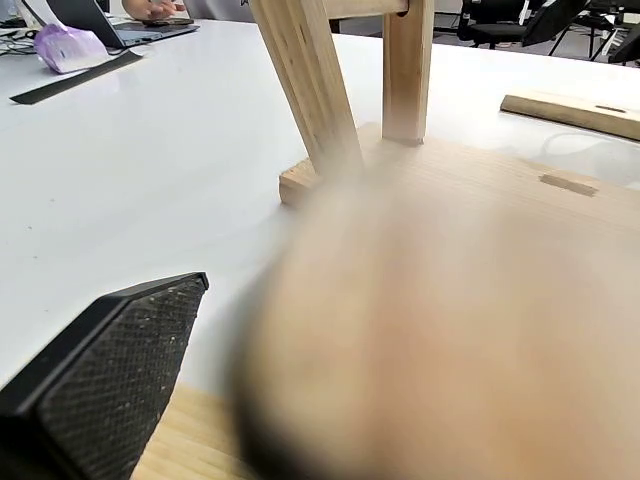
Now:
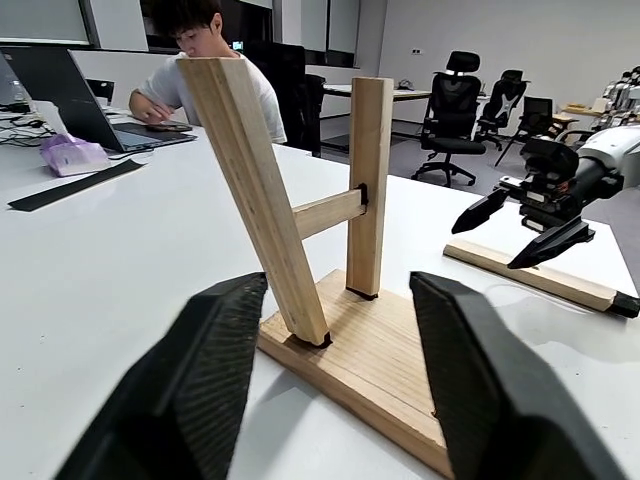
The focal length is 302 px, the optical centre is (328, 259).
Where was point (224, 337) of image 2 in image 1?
on the gripper
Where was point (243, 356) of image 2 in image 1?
on the gripper
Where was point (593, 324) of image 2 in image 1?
out of view
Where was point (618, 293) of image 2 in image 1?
out of view
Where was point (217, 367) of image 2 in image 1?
on the gripper
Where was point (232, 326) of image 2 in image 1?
on the gripper
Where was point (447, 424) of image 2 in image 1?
on the gripper
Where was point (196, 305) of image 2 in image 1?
on the gripper
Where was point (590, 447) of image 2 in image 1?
on the gripper
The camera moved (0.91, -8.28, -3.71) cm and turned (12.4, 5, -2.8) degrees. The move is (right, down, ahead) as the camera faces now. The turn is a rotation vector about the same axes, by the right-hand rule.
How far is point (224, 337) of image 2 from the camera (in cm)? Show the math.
Match in image 1: it moves with the camera, so can't triangulate
Estimated depth ≈ 6.8 cm
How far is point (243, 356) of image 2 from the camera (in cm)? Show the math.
Match in image 1: it moves with the camera, so can't triangulate
Estimated depth ≈ 7.9 cm
